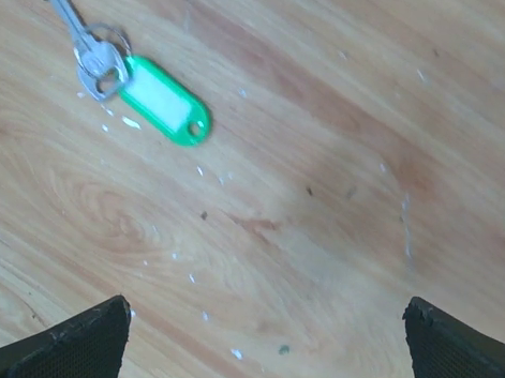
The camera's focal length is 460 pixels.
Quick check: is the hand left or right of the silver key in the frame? Right.
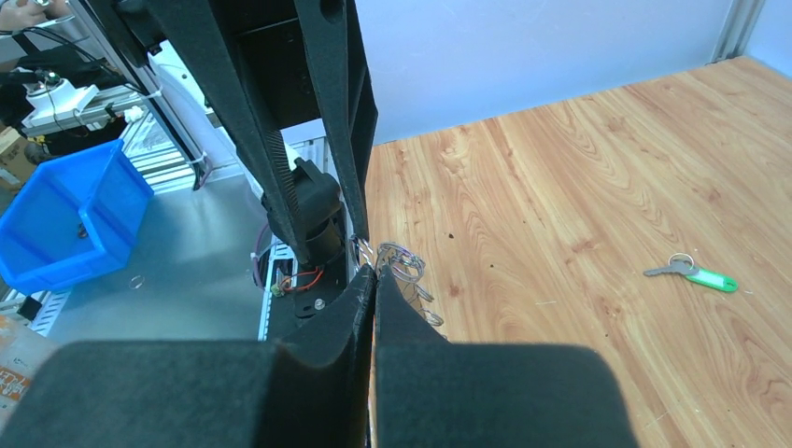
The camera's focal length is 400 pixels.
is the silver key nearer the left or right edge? Right.
